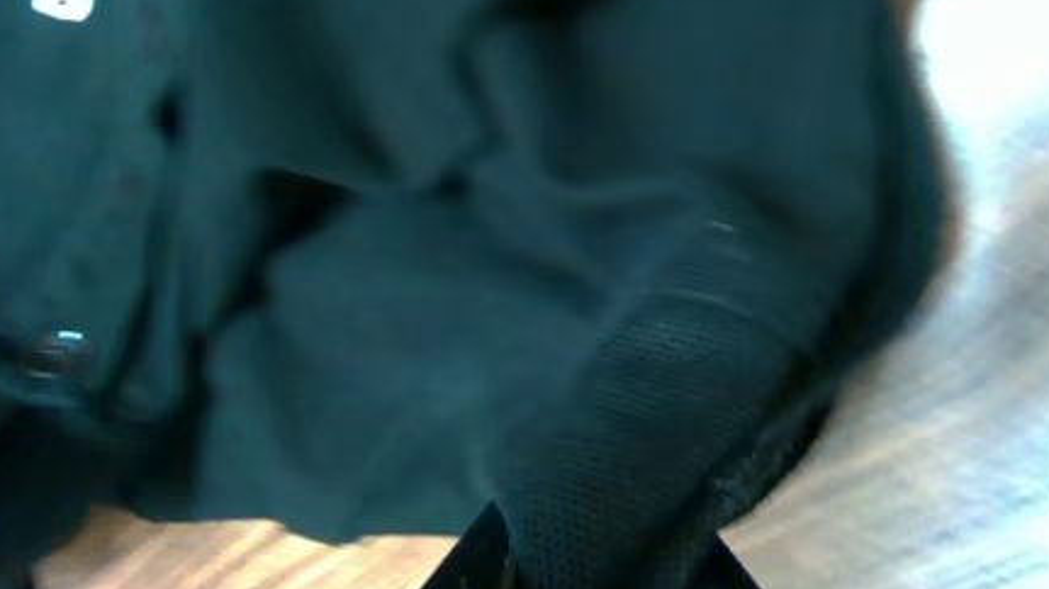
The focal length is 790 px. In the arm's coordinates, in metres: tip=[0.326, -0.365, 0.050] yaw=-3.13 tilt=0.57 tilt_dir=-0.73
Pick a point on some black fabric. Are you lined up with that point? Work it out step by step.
Black fabric: at (546, 181)
Where the gripper would land: (722, 419)
Gap right in the image ≈ -0.027 m
Gap up in the image ≈ 0.043 m
Image right, in the arm's axes = (cos(yaw), sin(yaw)) = (cos(-3.13), sin(-3.13)) = (-1.000, -0.012)
Image up, in the arm's axes = (-sin(yaw), cos(yaw)) = (0.012, -1.000)
Move = gap right · image right + gap up · image up = -0.027 · (-1.000, -0.012) + 0.043 · (0.012, -1.000) = (0.028, -0.043) m
New position = tip + move = (0.326, -0.365) + (0.028, -0.043) = (0.354, -0.408) m
Length of the move = √(0.028² + (-0.043)²) = 0.051 m
Lined up (within 0.02 m)? 0.051 ≥ 0.02, so no
